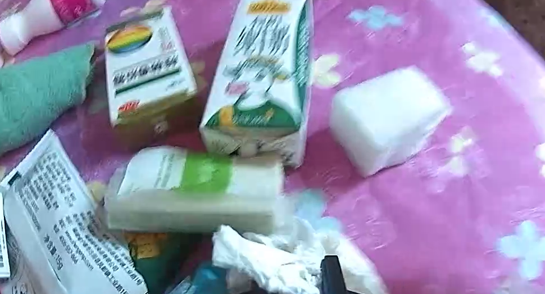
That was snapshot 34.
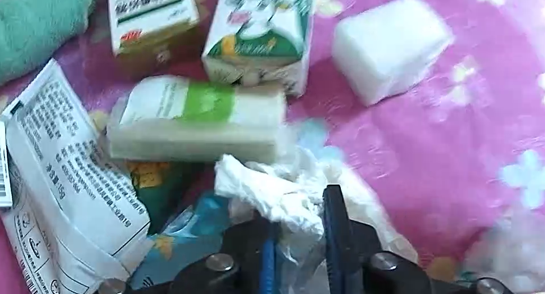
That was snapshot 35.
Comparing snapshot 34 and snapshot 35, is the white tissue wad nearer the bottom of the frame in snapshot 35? no
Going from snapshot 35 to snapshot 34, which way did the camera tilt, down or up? up
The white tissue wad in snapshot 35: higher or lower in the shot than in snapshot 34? higher
